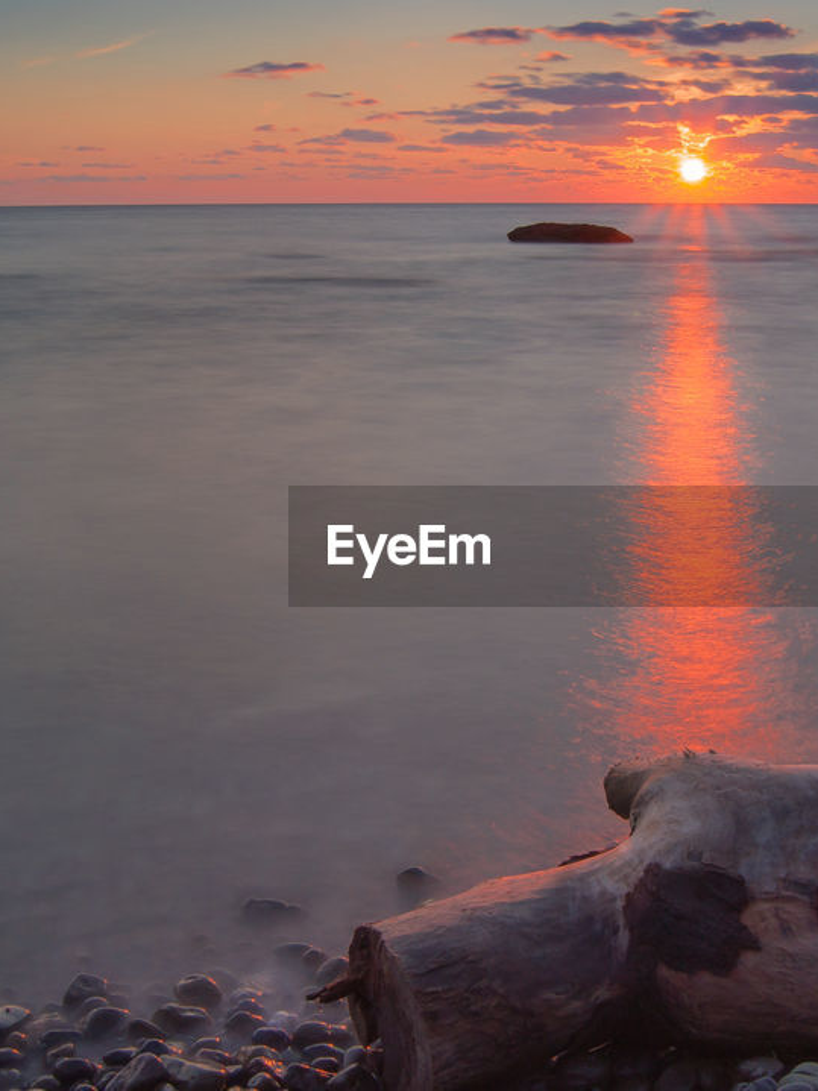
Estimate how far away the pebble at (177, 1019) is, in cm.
267.0
